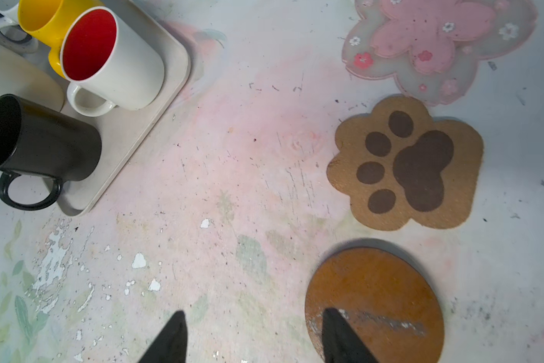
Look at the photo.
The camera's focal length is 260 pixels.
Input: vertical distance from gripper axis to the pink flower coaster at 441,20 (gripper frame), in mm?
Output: The pink flower coaster at 441,20 is 98 mm up.
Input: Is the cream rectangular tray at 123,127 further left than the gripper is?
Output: yes
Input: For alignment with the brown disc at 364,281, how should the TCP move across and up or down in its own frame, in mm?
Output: To line the gripper up with the brown disc at 364,281 in its own frame, it should move 102 mm to the right and 97 mm down.
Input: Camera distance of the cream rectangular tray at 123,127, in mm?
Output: Estimated at 367 mm.
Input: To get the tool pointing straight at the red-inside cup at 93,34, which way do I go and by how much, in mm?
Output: Roughly 187 mm to the left and 86 mm up.
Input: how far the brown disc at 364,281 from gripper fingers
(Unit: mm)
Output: 175 mm.
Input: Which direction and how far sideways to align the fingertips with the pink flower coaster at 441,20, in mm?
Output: Roughly 186 mm to the right for the pink flower coaster at 441,20.
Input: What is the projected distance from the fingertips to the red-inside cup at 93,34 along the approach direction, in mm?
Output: 278 mm ahead.
